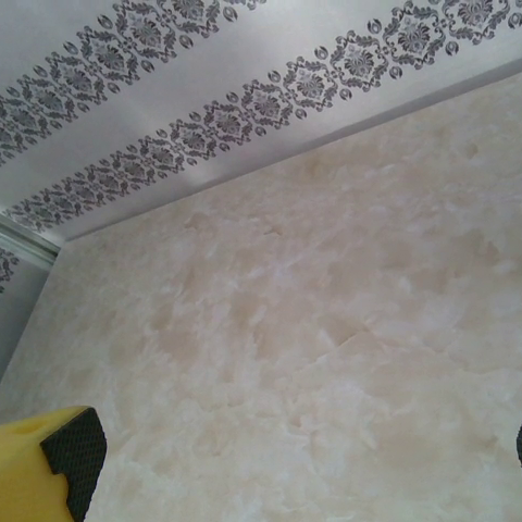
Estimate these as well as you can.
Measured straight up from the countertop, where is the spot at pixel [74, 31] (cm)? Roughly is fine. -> 24
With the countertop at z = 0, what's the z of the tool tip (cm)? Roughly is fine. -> 23
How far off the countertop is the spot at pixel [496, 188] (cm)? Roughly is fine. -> 0
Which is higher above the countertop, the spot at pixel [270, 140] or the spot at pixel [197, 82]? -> spot at pixel [197, 82]
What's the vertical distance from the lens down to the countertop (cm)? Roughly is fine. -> 31
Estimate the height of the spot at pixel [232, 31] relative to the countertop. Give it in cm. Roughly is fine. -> 16
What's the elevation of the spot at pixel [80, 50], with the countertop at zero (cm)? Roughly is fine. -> 22
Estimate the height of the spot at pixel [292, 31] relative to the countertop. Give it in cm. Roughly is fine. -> 13
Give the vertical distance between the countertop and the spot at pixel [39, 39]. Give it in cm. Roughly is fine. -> 25
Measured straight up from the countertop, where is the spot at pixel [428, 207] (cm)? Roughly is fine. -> 0
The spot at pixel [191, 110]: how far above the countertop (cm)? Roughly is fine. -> 11
